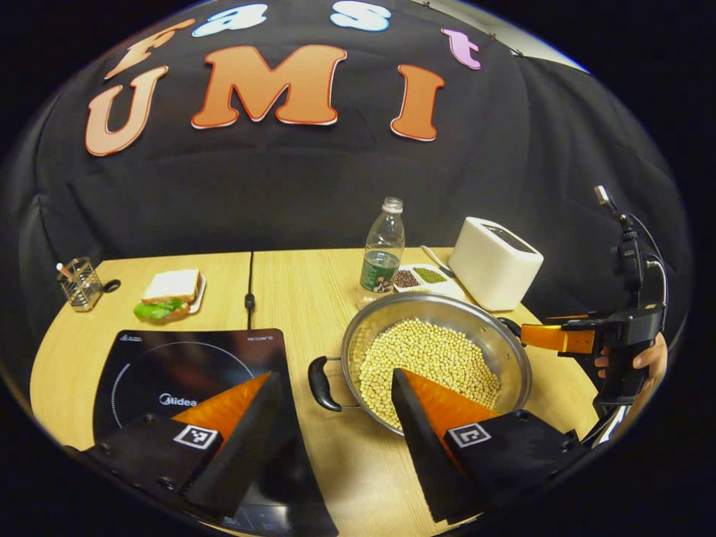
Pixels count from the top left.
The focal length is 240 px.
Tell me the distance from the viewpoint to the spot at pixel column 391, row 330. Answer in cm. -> I'd say 33.9 cm.
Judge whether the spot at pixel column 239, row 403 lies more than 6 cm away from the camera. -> Yes.
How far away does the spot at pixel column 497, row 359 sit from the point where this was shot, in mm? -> It's about 292 mm away.
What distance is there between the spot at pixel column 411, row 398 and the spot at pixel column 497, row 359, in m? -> Around 0.272 m.
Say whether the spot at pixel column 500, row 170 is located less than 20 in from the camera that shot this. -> No.
